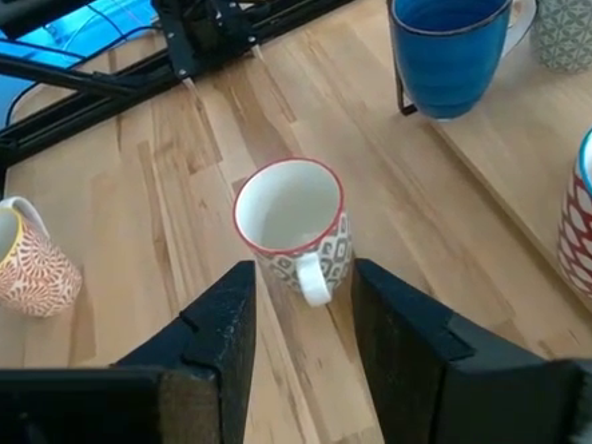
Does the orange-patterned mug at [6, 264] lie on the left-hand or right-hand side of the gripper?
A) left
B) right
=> A)
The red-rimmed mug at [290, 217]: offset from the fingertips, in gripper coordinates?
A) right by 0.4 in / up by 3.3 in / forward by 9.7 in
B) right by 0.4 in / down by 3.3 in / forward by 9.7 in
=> B)
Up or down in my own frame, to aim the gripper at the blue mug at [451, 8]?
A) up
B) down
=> A)
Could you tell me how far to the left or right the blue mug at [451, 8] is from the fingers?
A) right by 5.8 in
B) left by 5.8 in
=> A)
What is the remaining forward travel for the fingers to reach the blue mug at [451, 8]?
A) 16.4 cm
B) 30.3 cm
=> B)
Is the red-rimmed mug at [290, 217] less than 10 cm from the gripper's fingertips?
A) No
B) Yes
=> A)
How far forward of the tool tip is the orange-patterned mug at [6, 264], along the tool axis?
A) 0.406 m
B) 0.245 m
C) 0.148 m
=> B)
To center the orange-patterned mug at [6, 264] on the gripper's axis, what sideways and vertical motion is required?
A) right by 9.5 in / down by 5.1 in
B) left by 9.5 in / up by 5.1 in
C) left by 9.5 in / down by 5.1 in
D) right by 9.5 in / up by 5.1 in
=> C)
